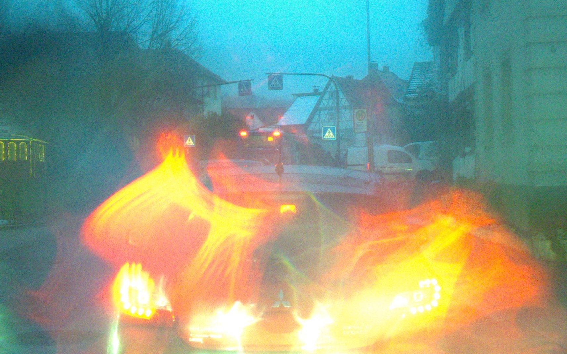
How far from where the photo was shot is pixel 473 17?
26.9m

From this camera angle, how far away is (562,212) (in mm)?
14575

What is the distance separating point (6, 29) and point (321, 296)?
97.0 feet

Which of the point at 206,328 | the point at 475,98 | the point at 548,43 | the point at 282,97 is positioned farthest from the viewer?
the point at 282,97

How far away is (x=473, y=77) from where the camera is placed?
27997 mm

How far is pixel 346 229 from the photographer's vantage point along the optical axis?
5.03 metres

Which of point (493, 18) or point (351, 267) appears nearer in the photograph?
point (351, 267)

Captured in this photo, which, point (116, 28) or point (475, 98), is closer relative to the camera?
point (475, 98)

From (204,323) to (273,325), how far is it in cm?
30

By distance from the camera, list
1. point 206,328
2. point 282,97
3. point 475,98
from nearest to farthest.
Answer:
point 206,328
point 475,98
point 282,97

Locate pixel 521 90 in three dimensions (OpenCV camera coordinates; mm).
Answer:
(4126, -1484, 19612)

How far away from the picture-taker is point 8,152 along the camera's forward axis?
41.0 meters

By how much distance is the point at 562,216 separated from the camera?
14.7 meters

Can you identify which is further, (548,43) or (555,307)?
(548,43)

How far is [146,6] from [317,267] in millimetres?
44022

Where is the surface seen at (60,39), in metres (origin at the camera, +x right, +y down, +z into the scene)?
(-7.34, -4.49, 37.23)

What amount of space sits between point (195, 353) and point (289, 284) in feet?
1.64

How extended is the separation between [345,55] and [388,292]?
2308 inches

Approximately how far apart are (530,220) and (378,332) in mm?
13328

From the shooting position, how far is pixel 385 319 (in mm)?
4923

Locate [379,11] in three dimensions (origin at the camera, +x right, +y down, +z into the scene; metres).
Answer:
(2.86, -4.90, 33.69)

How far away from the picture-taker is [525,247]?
16.1 m

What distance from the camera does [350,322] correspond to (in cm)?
490
